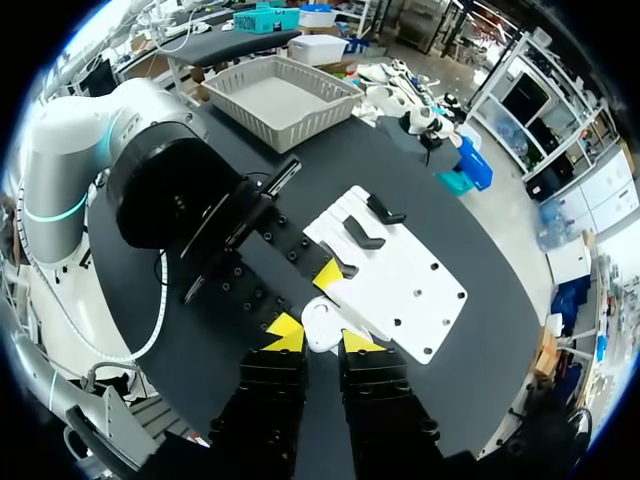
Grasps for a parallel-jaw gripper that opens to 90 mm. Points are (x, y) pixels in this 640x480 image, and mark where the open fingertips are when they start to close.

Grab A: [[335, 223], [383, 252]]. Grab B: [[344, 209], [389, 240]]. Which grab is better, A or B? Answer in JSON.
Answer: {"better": "A", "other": "misses"}

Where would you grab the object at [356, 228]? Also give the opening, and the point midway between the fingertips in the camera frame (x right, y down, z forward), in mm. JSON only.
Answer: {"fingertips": [[351, 247], [366, 229]], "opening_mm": 41, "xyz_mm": [54, -20, 323]}

